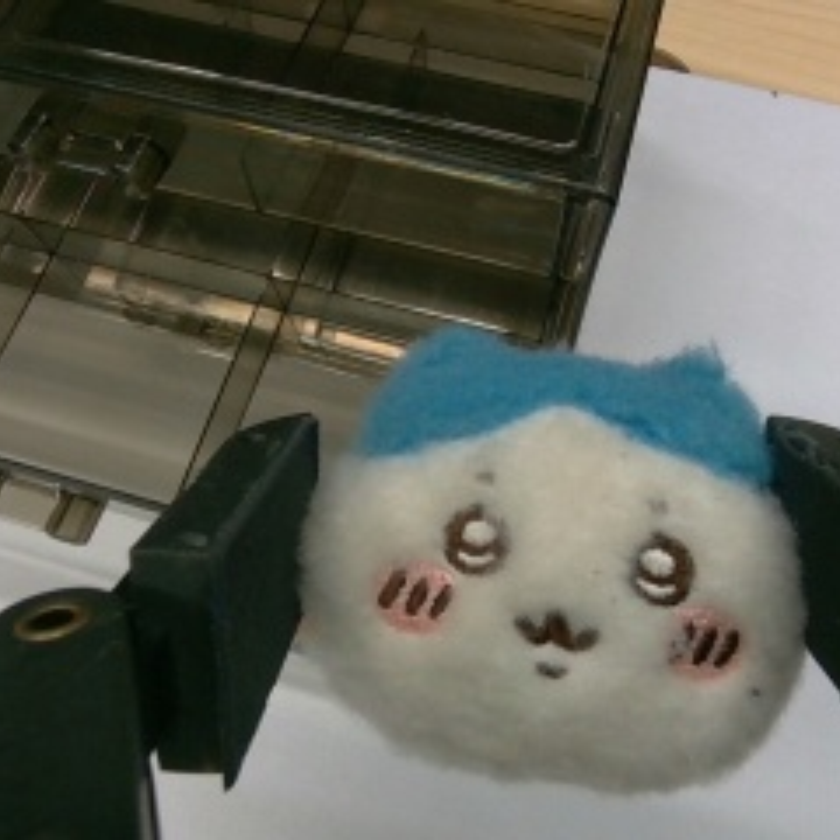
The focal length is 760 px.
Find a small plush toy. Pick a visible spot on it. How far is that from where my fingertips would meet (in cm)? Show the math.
Where the fingertips would meet: pixel (535, 463), depth ≈ 11.2 cm
Small plush toy: pixel (554, 614), depth ≈ 6.8 cm
Ahead = object depth - fingertip depth = 6.8 - 11.2 = -4.4 cm
Right of the fingertips ≈ -0.2 cm
Down from the fingertips ≈ 1.1 cm
Straight-line distance = √(ahead² + right² + down²) = √((-4.4)² + (-0.2)² + 1.1²) = 4.5 cm
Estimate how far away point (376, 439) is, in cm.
7.8
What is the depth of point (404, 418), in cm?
7.6
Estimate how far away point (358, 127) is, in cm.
14.9
